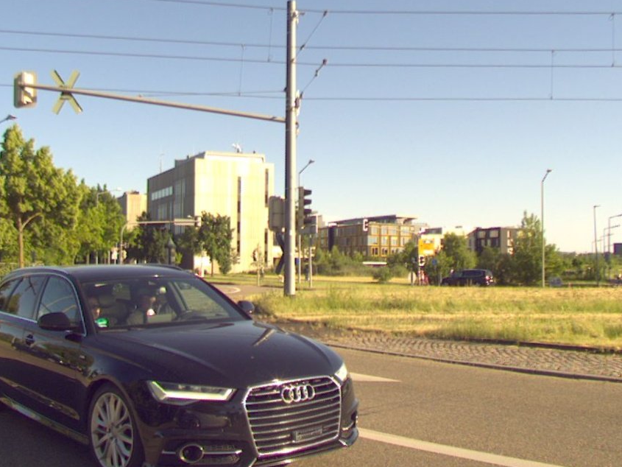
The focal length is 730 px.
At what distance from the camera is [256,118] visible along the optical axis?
20731mm

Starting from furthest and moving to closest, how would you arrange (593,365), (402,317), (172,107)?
(172,107)
(402,317)
(593,365)

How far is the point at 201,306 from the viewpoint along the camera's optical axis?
677 centimetres

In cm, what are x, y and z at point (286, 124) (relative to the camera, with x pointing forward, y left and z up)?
(2089, 72, 302)

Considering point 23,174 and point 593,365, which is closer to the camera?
point 593,365

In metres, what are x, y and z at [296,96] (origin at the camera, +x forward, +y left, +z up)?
(21.06, 0.47, 3.79)

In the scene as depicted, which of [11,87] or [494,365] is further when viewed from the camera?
[11,87]

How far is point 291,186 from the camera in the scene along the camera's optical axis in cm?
2089

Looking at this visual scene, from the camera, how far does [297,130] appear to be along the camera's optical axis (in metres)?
20.9

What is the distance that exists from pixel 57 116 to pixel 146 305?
13.4m

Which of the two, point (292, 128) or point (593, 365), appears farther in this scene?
point (292, 128)

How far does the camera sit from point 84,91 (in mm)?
19335

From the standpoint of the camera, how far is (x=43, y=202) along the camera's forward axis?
1840 inches

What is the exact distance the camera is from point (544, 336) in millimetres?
12269

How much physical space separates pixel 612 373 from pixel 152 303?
18.5 feet

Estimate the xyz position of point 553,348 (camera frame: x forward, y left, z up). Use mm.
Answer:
(11569, -3643, -1693)

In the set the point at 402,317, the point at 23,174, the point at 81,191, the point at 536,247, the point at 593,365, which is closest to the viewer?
the point at 593,365

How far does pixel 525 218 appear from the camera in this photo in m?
76.8

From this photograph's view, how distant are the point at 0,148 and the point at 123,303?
43.9 m

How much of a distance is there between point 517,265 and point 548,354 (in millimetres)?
68833

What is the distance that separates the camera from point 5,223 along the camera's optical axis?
46.1 meters

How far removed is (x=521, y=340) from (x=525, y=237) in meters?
66.5

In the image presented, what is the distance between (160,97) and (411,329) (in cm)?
977
